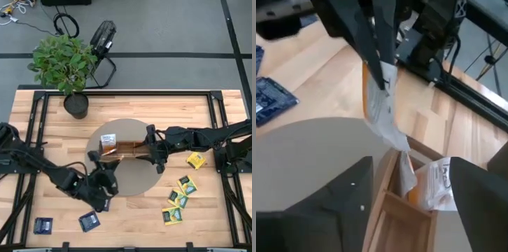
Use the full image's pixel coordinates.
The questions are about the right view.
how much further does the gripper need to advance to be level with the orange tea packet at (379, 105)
6.5 cm
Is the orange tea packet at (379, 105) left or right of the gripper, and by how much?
2.0 cm left
